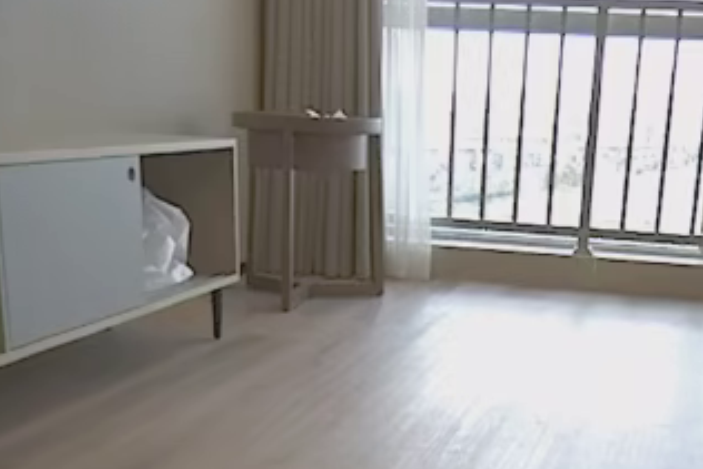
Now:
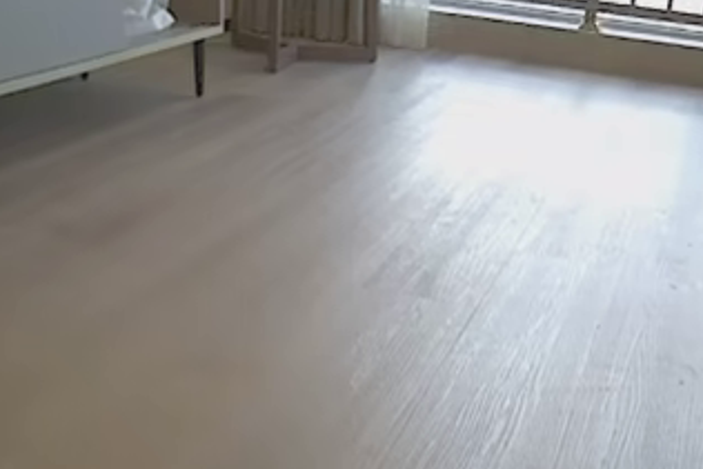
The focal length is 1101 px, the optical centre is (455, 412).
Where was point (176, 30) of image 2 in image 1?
[195, 281]
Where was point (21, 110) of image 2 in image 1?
[48, 365]
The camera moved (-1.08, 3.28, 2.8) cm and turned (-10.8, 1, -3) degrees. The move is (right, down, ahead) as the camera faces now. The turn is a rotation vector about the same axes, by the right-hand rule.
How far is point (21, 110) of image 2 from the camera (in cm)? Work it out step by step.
In image 1: (48, 365)
Lens distortion: small
Without the rotation = (48, 365) rotated by (10.8, -1, 3) degrees = (23, 129)
Shift in y = 129 - 110 = 19 px
Pixels from centre = 129 - 412 = -283 px
Depth = (focal length * move down - pixels from centre * move ahead) / shift = (1101 * 3.28 - (-283) * 2.8) / 19 = (3611.28 - (-792.4)) / 19 = 4403.68 / 19 = 231.8 cm
